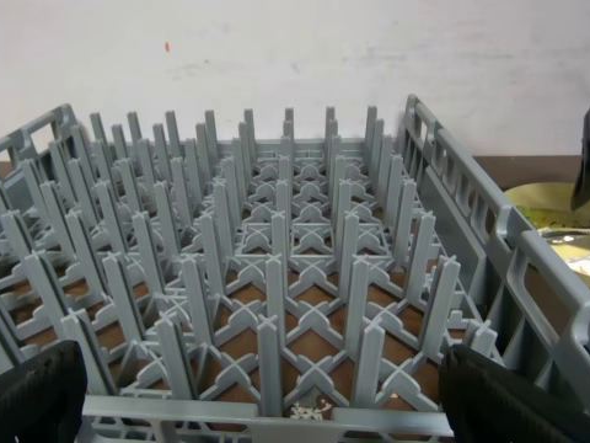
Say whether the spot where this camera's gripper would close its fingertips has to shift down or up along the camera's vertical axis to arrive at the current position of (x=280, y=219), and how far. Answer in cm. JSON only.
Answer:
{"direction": "up", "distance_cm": 3.5}

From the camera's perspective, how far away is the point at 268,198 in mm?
473

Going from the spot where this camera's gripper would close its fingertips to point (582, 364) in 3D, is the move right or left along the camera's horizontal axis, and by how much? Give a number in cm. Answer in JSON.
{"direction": "right", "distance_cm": 14.6}

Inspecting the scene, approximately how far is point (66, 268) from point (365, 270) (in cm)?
26.8

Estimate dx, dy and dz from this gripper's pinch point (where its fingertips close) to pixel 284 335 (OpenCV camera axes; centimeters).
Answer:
(0.0, 4.9, 19.6)

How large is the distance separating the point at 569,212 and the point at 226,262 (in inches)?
14.71

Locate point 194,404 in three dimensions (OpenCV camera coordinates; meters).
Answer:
(-0.039, 0.072, 0.153)

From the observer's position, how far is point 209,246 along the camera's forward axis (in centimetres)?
30.1

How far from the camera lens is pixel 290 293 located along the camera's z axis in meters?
0.34

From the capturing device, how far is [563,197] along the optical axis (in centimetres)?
46.7

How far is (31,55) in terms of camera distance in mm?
533

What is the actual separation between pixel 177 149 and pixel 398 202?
31.3cm

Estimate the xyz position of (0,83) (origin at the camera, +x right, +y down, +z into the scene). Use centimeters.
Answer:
(-43.4, -20.4, 55.1)

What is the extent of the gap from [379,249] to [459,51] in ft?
1.05

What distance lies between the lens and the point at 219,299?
32.1 centimetres

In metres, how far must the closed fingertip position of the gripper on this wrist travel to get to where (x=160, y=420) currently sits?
0.08

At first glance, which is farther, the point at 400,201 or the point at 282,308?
the point at 400,201

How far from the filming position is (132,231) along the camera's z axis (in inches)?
16.30

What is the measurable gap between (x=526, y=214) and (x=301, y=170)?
0.854ft

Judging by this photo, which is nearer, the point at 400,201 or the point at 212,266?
the point at 212,266

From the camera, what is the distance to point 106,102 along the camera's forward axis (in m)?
0.57

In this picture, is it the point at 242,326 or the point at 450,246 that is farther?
the point at 450,246

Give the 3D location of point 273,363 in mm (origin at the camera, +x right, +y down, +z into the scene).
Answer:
(-11, 73, 206)

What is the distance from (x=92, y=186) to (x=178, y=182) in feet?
0.52

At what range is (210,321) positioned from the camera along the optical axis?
0.28m

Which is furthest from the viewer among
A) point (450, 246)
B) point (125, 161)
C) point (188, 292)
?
point (125, 161)

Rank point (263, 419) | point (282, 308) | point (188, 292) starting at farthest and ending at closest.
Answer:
1. point (282, 308)
2. point (188, 292)
3. point (263, 419)
